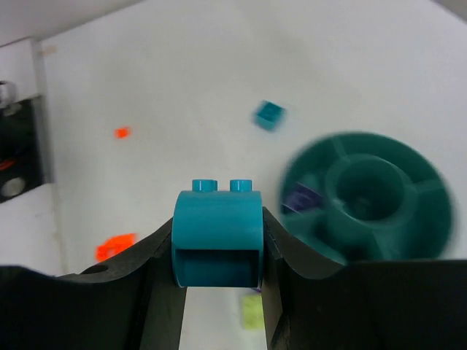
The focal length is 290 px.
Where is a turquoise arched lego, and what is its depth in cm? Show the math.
Position in the image: (217, 243)
Edge pixels: (217, 190), (217, 286)
Size in pixels = 286 − 190 = 96 px
True size ≈ 3.7 cm
Depth = focal length × true size / size in pixels = 290 × 3.7 / 96 = 11.2 cm
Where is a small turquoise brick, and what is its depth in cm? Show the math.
Position in the image: (270, 113)
Edge pixels: (261, 126), (276, 105)
Size in pixels = √((276 − 261)² + (126 − 105)²) = 26 px
True size ≈ 3.7 cm
Depth = focal length × true size / size in pixels = 290 × 3.7 / 26 = 41.3 cm
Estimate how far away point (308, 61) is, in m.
0.467
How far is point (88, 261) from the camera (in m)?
0.360
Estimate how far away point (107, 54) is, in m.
0.553
